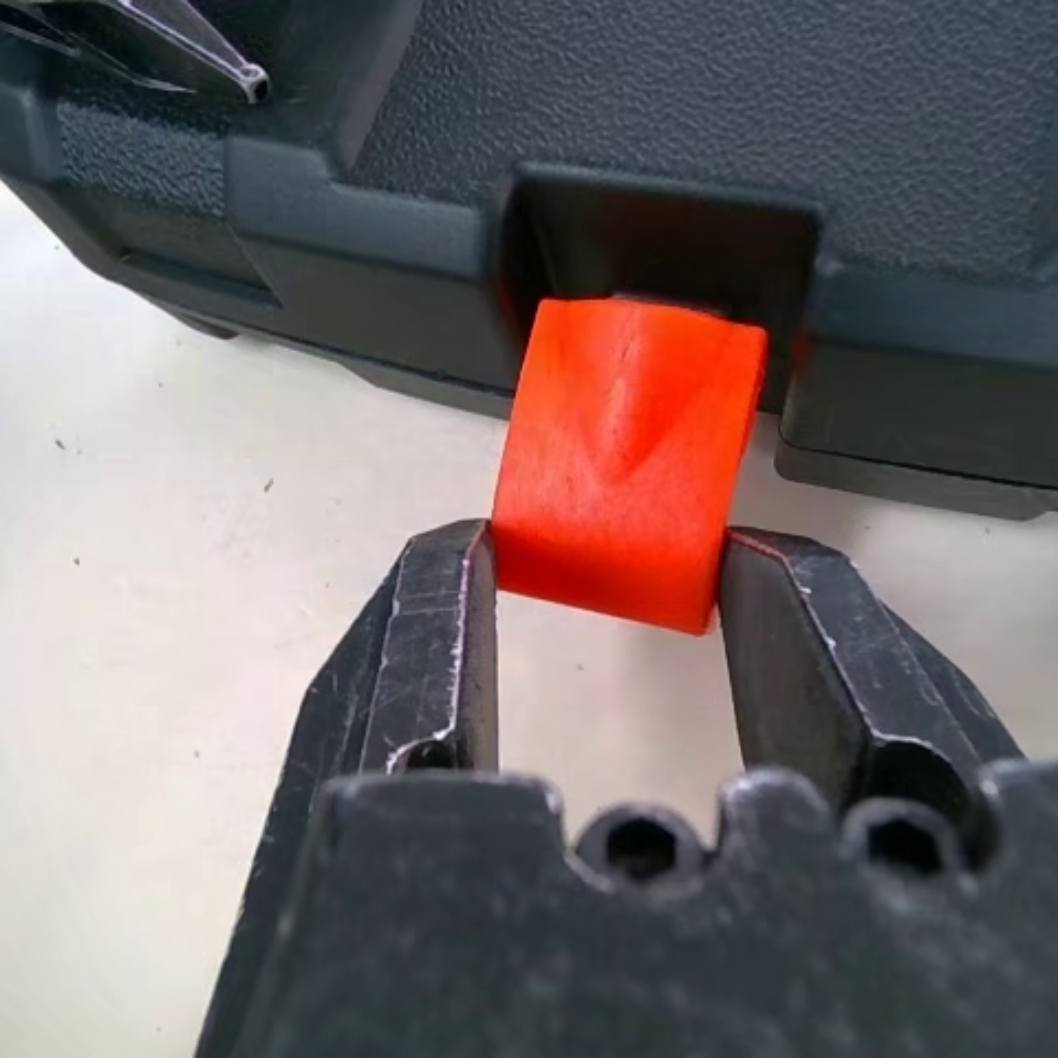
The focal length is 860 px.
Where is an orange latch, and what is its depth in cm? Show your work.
Pixel: (629, 463)
Edge pixels: (591, 611), (656, 303)
Size in the image = √((656 − 591)² + (611 − 303)²) = 315 px
Actual size ≈ 3.6 cm
Depth = focal length × actual size / size in the image = 860 × 3.6 / 315 = 9.8 cm
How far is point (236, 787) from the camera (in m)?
0.138
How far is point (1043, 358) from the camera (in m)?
0.085
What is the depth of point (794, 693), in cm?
7.6
